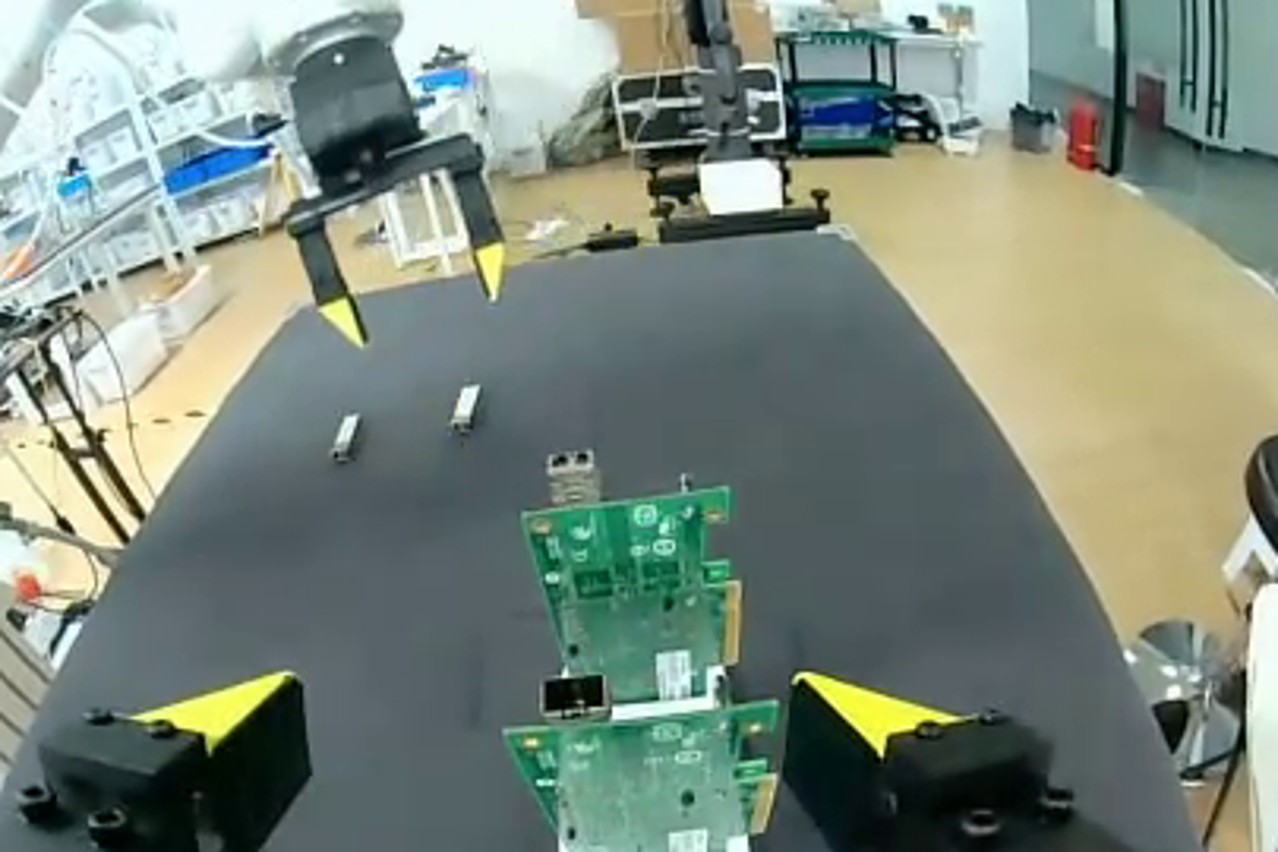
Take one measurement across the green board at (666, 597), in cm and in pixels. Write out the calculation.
True span: about 6.6 cm
Edge pixels: (550, 611), (735, 590)
Span in pixels = sqrt((735 - 550)^2 + (611 - 590)^2) = 186 px
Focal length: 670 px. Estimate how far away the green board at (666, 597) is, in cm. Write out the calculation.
Distance from the camera = focal length * true span / span in pixels = 670 * 6.6 / 186 = 23.8 cm
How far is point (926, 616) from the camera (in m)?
0.305
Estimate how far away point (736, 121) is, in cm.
206.9
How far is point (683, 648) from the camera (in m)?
0.250
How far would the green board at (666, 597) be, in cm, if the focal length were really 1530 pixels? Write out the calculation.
Distance from the camera = focal length * true span / span in pixels = 1530 * 6.6 / 186 = 54.3 cm
